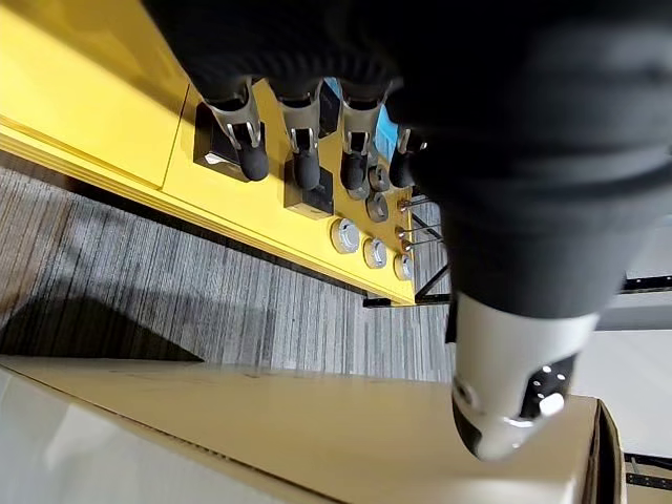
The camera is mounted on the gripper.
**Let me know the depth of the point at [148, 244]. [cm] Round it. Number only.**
61

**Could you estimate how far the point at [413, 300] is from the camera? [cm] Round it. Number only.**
99

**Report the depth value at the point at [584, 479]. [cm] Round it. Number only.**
11

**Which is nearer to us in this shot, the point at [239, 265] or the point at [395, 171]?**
point at [395, 171]

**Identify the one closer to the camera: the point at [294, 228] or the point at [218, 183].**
point at [218, 183]

